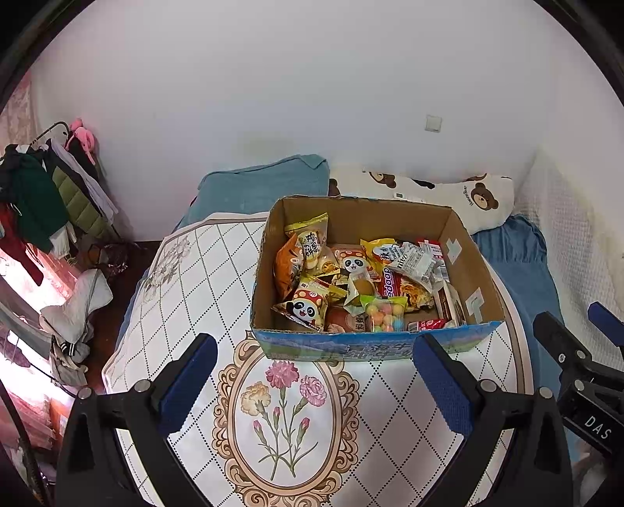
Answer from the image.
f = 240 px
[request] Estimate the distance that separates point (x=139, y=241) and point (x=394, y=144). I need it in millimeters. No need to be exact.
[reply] 2001
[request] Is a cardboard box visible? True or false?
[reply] True.
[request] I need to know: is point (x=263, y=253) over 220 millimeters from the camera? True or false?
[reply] True.
